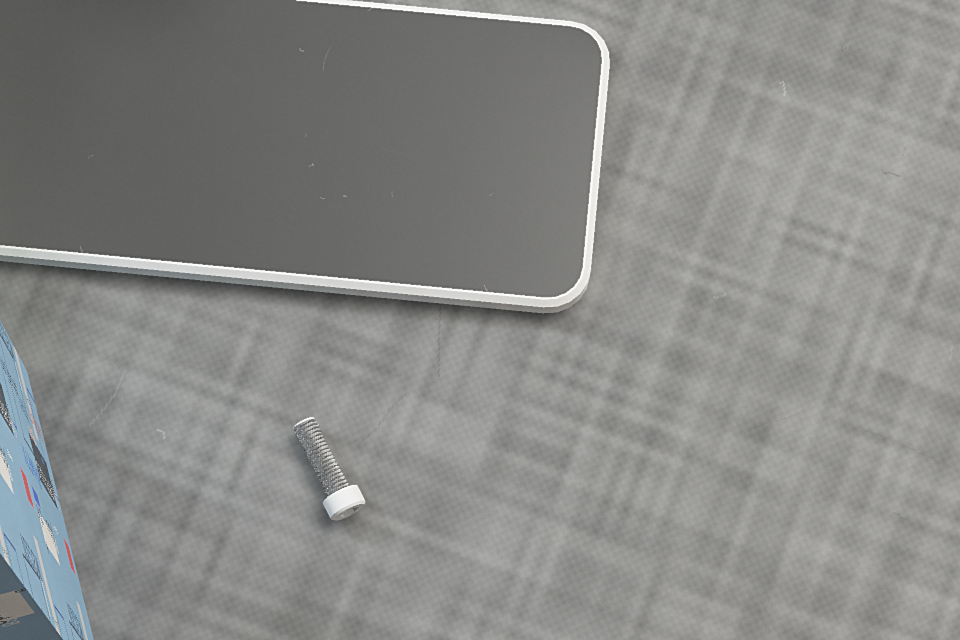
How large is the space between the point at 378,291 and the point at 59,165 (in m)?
0.09

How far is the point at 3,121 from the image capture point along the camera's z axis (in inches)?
27.85

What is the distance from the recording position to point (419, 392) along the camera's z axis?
2.285 feet

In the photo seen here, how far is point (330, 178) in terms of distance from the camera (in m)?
0.70

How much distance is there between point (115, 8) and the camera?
716 millimetres

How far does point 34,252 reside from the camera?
698 millimetres

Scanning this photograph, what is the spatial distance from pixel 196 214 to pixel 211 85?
3.4cm

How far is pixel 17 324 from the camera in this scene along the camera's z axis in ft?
2.30

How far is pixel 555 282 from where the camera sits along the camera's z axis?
0.70 meters

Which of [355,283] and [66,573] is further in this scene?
[355,283]

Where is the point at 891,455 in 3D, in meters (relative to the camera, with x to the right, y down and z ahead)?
(0.100, 0.033, 0.693)

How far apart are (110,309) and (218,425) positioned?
0.04 metres

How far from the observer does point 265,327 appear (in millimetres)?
701

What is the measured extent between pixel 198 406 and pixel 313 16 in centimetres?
10.3

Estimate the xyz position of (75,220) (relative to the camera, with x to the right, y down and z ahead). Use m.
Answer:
(-0.099, -0.024, 0.700)

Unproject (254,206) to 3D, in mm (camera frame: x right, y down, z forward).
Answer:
(-55, -28, 701)

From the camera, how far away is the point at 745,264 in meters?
0.71

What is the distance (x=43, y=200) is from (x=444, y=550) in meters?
0.13

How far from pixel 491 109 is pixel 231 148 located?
6.5cm

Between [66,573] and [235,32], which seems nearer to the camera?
[66,573]

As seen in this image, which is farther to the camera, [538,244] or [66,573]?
[538,244]
